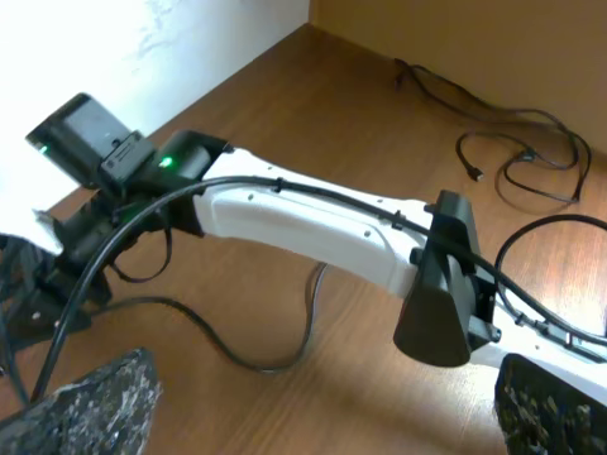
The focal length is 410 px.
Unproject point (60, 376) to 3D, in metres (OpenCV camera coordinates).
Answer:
(-0.261, 0.160, 0.460)

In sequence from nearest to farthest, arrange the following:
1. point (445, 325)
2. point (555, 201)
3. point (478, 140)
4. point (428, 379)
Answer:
point (445, 325), point (428, 379), point (555, 201), point (478, 140)

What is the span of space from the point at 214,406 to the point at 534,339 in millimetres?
329

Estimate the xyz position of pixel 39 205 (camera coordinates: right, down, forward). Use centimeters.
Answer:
(-34.8, -2.9, 56.9)

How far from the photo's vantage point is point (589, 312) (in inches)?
21.60

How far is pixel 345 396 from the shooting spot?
46.4 centimetres

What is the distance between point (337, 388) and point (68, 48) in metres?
0.503

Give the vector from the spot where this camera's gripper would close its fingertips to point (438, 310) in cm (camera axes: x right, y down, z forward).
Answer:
(9.2, 2.6, 19.7)

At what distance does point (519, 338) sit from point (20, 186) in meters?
0.584

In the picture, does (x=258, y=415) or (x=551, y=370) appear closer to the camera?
(x=551, y=370)

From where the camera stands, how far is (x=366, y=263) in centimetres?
31.3

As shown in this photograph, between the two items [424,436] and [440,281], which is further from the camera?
[424,436]

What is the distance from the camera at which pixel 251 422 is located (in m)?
0.442

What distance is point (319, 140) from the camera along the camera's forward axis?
0.710 metres

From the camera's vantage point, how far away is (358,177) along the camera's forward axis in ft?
2.185

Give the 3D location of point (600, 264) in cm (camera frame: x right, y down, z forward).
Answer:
(46.2, 5.8, 60.1)

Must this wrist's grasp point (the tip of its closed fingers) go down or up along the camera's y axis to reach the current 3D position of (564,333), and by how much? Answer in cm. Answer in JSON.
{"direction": "down", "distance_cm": 5.7}

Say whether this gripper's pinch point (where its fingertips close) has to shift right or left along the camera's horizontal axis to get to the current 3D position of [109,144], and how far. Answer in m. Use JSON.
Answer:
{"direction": "left", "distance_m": 0.168}

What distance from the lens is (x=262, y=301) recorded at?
0.526 m

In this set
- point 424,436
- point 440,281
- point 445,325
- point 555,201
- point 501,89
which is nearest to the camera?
point 440,281

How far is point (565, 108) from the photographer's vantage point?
746 millimetres

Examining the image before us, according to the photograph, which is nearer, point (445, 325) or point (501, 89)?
point (445, 325)

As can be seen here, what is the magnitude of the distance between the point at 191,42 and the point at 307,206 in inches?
18.91

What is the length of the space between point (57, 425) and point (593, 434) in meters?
0.082

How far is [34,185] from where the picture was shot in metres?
0.549

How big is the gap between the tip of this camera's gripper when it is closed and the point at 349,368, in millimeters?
413

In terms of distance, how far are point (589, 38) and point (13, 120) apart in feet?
2.783
